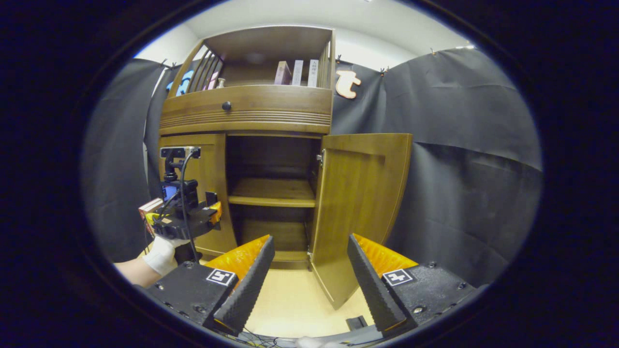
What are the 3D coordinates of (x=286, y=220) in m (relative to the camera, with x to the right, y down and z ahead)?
(-0.133, 0.267, 0.810)

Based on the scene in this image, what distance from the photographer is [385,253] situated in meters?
0.100

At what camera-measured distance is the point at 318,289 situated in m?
0.439

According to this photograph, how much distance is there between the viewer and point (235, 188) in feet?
1.707

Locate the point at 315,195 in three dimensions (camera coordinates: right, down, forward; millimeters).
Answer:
(15, 62, 490)

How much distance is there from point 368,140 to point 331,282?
16.49 inches

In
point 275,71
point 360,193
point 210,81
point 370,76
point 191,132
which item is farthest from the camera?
point 370,76

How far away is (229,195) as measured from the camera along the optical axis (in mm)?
456

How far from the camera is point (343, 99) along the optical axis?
89.1 cm

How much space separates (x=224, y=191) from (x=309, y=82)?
575 mm

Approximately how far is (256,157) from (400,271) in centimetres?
74.7

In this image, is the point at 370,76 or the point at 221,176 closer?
the point at 221,176

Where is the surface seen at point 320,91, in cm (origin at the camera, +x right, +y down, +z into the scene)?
(2.9, -27.0, 36.4)

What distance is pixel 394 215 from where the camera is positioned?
0.550 feet

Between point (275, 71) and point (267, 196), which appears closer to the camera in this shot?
point (267, 196)

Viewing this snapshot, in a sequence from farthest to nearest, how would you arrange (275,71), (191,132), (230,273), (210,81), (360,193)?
(275,71)
(210,81)
(191,132)
(360,193)
(230,273)

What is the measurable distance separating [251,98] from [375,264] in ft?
1.478

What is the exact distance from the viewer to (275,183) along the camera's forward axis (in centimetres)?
61.8

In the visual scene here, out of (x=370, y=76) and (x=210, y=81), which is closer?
(x=210, y=81)

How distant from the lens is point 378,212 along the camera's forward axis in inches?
7.65

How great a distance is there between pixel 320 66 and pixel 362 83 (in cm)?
59.9

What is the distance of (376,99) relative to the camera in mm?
955

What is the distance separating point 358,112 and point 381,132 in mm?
243
